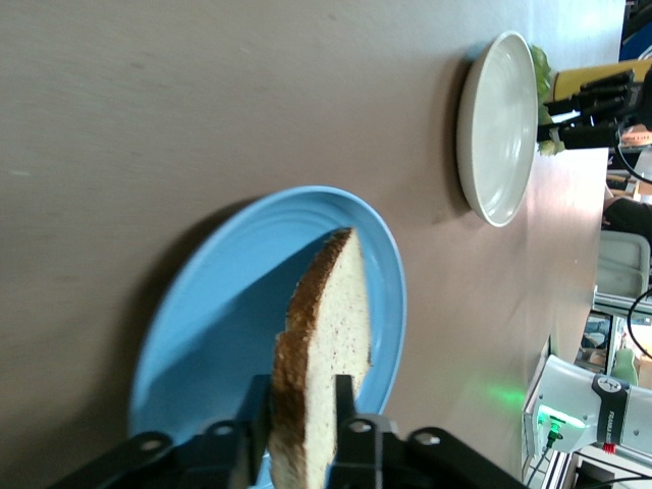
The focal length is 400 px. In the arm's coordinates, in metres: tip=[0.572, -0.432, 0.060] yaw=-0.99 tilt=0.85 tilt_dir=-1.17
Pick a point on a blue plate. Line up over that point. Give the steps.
Blue plate: at (234, 306)
Spot straight below the gripper: (304, 398)
Gap right in the image ≈ 0.010 m (as if seen from straight overhead; perspective puts the point's pixel left of the landing spot)
Gap up in the image ≈ 0.024 m
Image right, in the arm's axes = (cos(yaw), sin(yaw)) = (cos(-0.99), sin(-0.99)) = (0.549, -0.836)
Image up, in the arm's axes = (-sin(yaw), cos(yaw)) = (0.836, 0.549)
Move = gap right × image right + gap up × image up = 0.010 × (0.549, -0.836) + 0.024 × (0.836, 0.549) = (0.026, 0.005) m
New position = tip + move = (0.572, -0.432) + (0.026, 0.005) = (0.598, -0.427) m
Length of the move = √(0.026² + 0.005²) = 0.026 m
Lined up already (within 0.02 m)? 0.026 ≥ 0.02, so no
